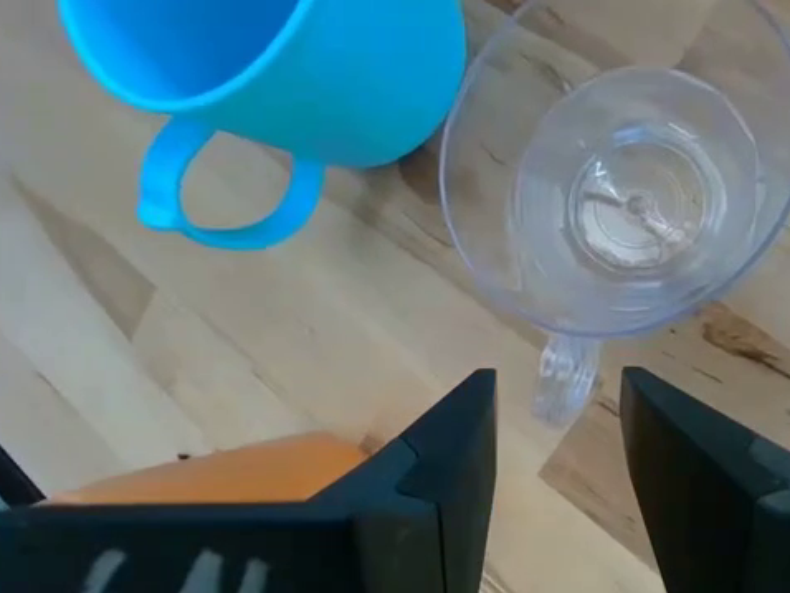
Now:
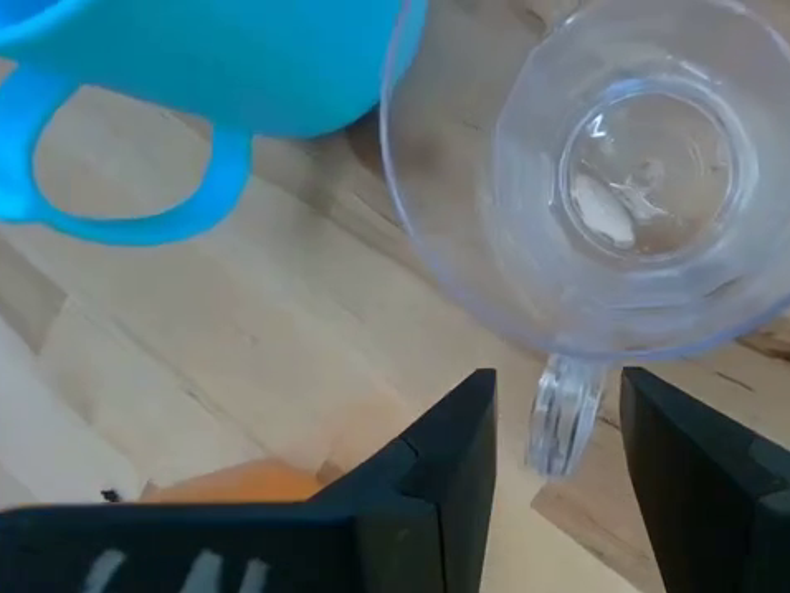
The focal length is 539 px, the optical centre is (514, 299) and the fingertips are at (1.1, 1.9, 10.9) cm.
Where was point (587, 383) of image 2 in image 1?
[579, 355]
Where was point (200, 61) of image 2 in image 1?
[307, 116]
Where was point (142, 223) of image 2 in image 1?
[238, 233]
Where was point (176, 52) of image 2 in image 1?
[292, 110]
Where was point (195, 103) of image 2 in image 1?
[293, 142]
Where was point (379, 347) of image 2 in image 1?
[415, 340]
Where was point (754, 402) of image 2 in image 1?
[723, 392]
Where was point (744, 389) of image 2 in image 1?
[715, 381]
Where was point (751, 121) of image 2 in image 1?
[722, 167]
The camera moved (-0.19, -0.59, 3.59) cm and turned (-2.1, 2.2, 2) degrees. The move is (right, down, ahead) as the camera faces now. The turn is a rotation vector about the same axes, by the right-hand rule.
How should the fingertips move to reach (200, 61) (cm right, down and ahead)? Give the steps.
In image 1: (307, 116)
Lens distortion: small
Corrected for the turn = (307, 116) rotated by (2.1, -2.2, -2) degrees = (273, 98)
Shift in x = 273 - 200 = 73 px
Pixels from centre = 273 - 514 = -241 px
Depth = (focal length * move right - pixels from centre * move ahead) / shift = (539 * (-0.19) - (-241) * 3.59) / 73 = (-102.41 - (-865.19)) / 73 = 762.78 / 73 = 10.4 cm
Right of the camera = (x - centre x) * depth / focal length = (200 - 514) * 10.4 / 539 = -6.1 cm
Down from the camera = (y - centre y) * depth / focal length = (61 - 299) * 10.4 / 539 = -4.6 cm
Offset = (right, down, depth) - fingertips = (-6.1, -4.6, 10.4) - (1.1, 1.9, 10.9) = (-7.2, -6.5, -0.5) cm
Between the fingers? no
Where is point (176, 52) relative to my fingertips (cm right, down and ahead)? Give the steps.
In image 1: (292, 110)
Lens distortion: small
Corrected for the turn = (292, 110) rotated by (2.1, -2.2, -2) degrees = (257, 93)
Shift in x = 257 - 176 = 81 px
Pixels from centre = 257 - 514 = -257 px
Depth = (focal length * move right - pixels from centre * move ahead) / shift = (539 * (-0.19) - (-257) * 3.59) / 81 = (-102.41 - (-922.63)) / 81 = 820.22 / 81 = 10.1 cm
Right of the camera = (x - centre x) * depth / focal length = (176 - 514) * 10.1 / 539 = -6.3 cm
Down from the camera = (y - centre y) * depth / focal length = (52 - 299) * 10.1 / 539 = -4.6 cm
Offset = (right, down, depth) - fingertips = (-6.3, -4.6, 10.1) - (1.1, 1.9, 10.9) = (-7.4, -6.5, -0.8) cm
Between the fingers? no
